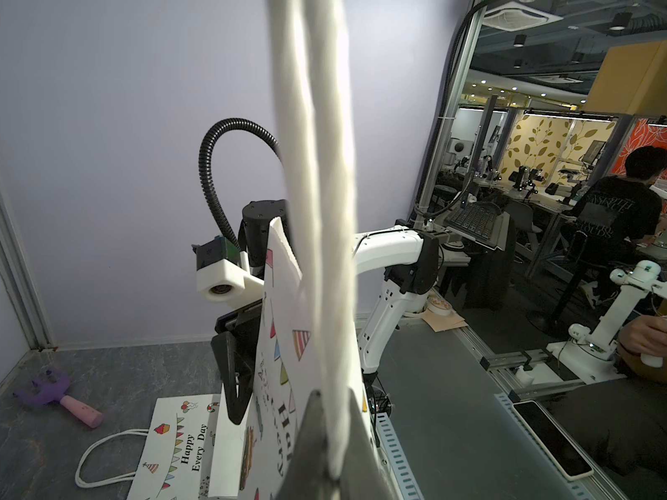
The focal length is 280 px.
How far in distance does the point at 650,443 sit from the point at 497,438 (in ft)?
1.199

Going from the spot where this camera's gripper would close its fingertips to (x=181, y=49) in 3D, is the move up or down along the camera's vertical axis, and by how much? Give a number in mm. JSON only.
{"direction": "up", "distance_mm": 425}

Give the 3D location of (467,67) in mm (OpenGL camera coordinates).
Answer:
(320, 410, -680)

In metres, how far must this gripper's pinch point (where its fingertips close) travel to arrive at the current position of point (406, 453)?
0.661

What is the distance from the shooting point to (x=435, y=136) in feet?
2.469

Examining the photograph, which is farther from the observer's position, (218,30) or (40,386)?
(40,386)

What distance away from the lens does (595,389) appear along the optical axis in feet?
2.579

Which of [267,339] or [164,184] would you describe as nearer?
[267,339]

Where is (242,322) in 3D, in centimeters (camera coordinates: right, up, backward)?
(-8.4, -6.3, -25.8)

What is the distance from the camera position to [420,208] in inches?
32.27

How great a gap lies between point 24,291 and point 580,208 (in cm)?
292.3

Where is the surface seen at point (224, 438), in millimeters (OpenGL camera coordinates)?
(-219, -355, -560)

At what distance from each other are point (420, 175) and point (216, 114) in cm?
55.0

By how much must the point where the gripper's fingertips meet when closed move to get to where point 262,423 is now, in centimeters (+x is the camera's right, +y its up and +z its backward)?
(-3.6, -3.8, -5.6)

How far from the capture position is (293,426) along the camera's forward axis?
0.111 metres

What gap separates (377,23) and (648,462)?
1.148 metres

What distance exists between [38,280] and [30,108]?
0.369 meters

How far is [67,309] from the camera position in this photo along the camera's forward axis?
69.3 cm

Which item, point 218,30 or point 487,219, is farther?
point 487,219

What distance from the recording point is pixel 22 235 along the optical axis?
1.975 feet

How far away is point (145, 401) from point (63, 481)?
0.160 m

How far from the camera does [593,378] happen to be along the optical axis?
0.846 m

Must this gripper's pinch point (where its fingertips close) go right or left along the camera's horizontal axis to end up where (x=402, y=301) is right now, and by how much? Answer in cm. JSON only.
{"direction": "right", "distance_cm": 13.4}

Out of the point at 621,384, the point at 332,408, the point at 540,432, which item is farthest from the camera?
the point at 621,384

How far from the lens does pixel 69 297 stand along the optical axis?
0.683 meters

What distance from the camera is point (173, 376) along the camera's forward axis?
2.231ft

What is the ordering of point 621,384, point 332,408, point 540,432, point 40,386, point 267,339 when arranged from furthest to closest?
point 621,384 → point 540,432 → point 40,386 → point 267,339 → point 332,408
